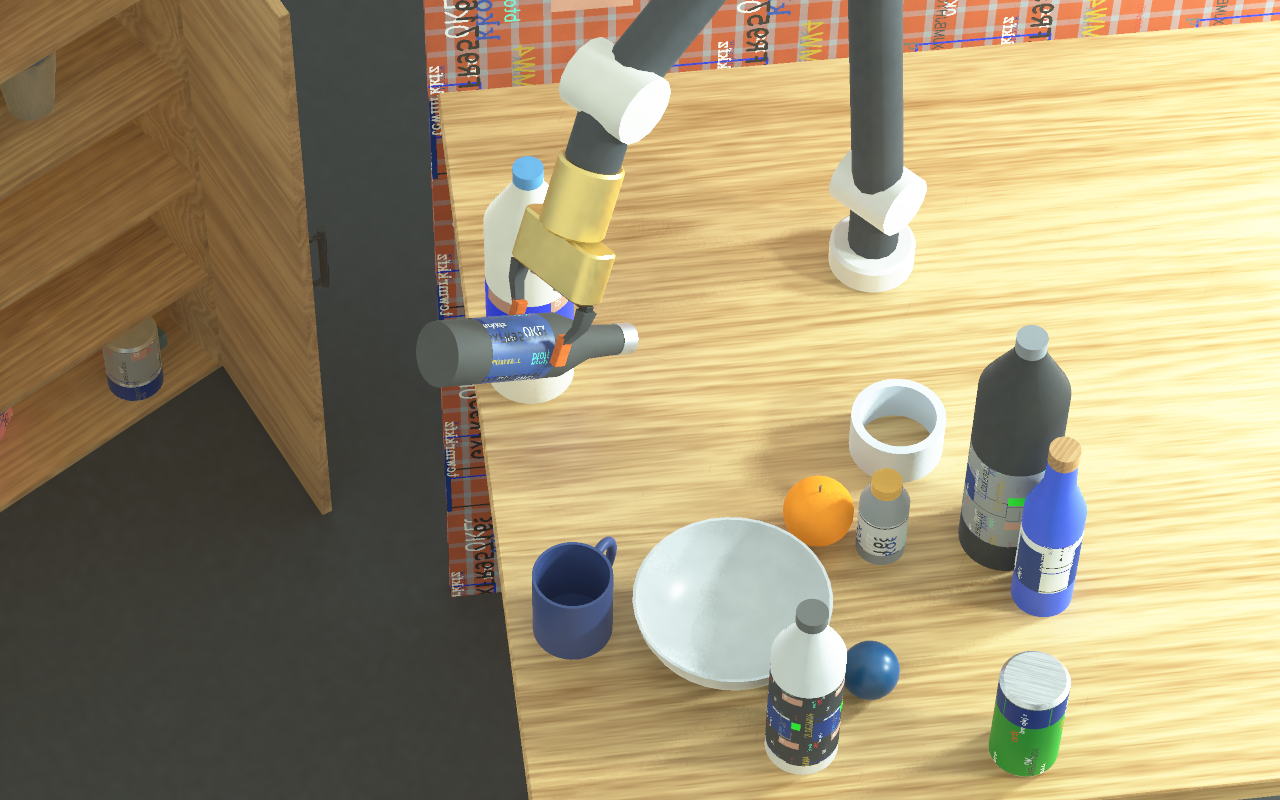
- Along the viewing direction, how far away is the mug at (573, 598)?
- Around 3.71 m.
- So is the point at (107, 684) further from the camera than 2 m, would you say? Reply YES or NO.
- YES
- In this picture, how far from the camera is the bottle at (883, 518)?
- 3.69 m.
